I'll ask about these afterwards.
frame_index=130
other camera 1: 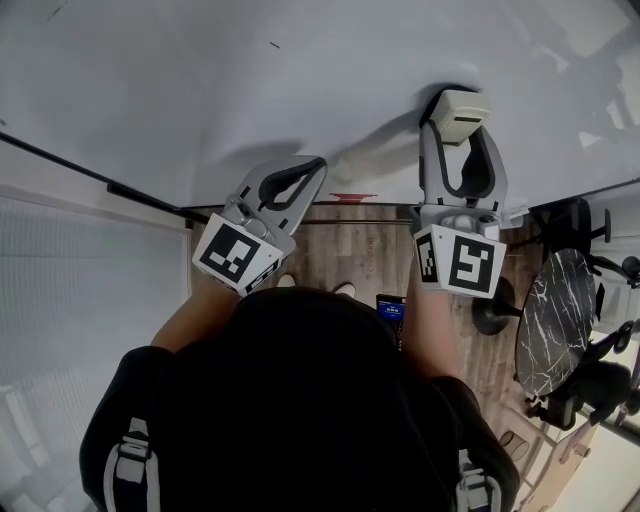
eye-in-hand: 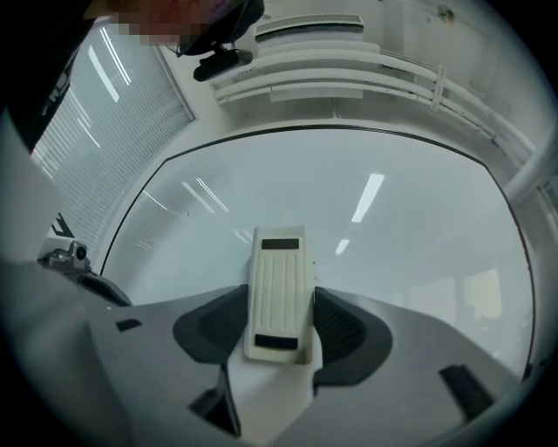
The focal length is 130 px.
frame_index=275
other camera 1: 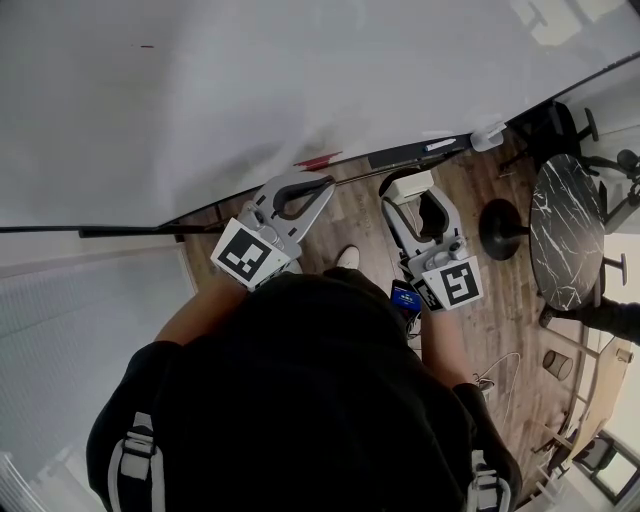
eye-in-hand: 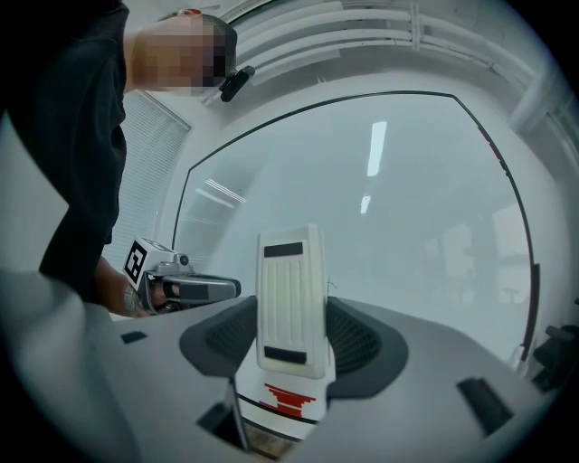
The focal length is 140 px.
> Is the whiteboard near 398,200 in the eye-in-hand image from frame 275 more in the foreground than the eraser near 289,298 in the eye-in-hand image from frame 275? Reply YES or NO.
NO
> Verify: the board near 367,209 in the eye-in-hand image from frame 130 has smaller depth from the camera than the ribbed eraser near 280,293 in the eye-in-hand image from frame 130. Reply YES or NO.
NO
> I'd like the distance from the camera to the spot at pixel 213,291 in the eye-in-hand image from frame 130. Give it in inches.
Maybe 5.1 inches.
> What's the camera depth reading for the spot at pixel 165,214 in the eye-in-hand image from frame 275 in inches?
It's about 28.7 inches away.
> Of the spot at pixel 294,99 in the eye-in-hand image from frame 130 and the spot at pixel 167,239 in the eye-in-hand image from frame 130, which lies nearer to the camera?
That would be the spot at pixel 167,239 in the eye-in-hand image from frame 130.
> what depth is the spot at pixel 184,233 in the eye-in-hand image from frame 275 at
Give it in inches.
18.7 inches or so.
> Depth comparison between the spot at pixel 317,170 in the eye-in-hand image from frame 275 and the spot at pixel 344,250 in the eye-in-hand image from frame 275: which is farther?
The spot at pixel 317,170 in the eye-in-hand image from frame 275 is further.
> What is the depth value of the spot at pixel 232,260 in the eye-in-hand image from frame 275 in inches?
12.9 inches from the camera.
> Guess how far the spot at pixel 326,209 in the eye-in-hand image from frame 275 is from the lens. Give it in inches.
That's 10.4 inches.
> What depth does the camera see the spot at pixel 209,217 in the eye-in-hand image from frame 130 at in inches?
I'd estimate 7.3 inches.
